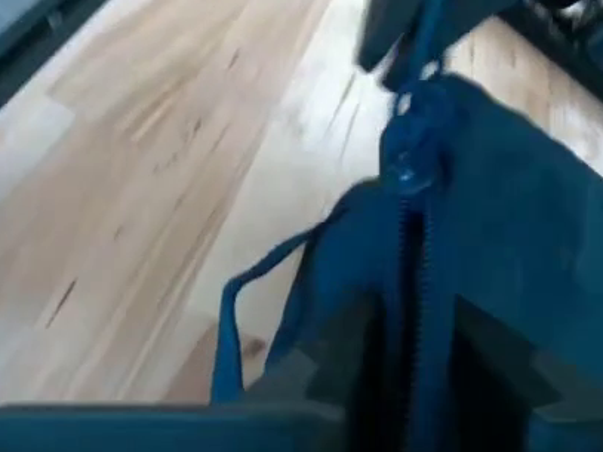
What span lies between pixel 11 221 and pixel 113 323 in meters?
0.052

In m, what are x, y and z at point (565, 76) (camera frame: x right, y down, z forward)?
(0.267, -0.153, 0.459)

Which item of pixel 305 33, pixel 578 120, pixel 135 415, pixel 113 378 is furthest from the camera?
pixel 578 120

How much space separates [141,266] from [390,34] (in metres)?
0.149

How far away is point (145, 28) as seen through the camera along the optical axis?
25.4cm

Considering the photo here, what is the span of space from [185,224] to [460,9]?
0.529 feet

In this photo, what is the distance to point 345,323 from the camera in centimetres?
8.3

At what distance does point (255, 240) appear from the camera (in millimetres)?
230

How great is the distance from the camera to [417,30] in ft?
0.280

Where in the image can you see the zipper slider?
[406, 162]

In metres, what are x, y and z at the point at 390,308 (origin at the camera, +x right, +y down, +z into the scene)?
(0.018, 0.017, 0.095)

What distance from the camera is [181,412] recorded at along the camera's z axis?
36mm

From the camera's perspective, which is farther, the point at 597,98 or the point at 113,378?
the point at 597,98

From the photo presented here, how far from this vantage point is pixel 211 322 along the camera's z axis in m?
0.205

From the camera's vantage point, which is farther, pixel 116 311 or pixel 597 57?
pixel 597 57

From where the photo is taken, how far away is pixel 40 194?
0.651 ft

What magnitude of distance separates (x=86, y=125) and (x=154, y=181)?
36 mm

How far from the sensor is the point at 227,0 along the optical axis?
0.288 m
